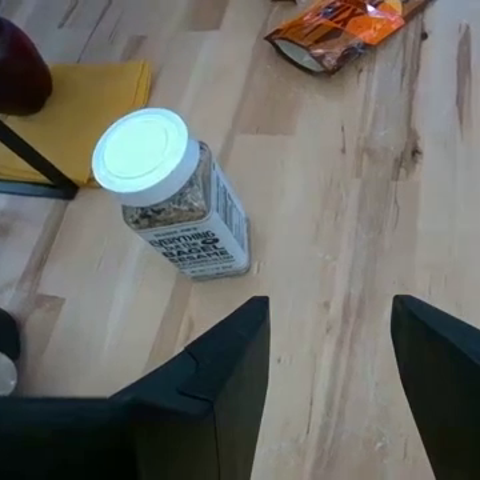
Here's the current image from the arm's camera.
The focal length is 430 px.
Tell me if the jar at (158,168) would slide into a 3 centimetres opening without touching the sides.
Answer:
No.
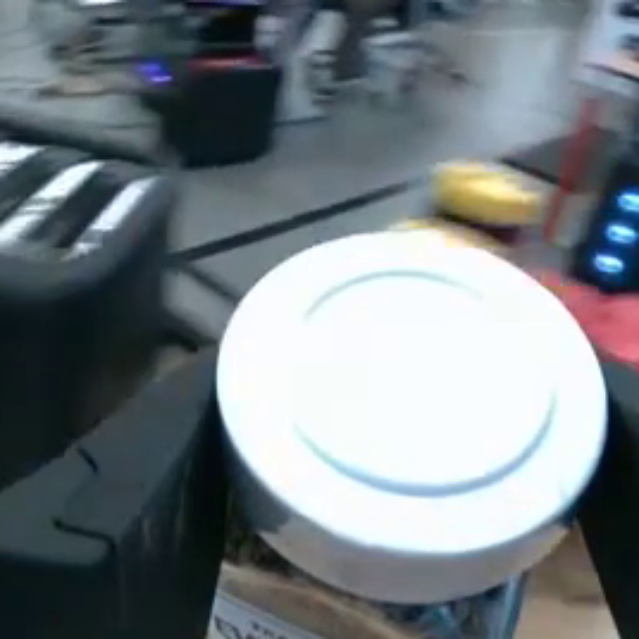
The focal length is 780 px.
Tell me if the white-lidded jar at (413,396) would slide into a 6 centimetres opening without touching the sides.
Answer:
Yes.
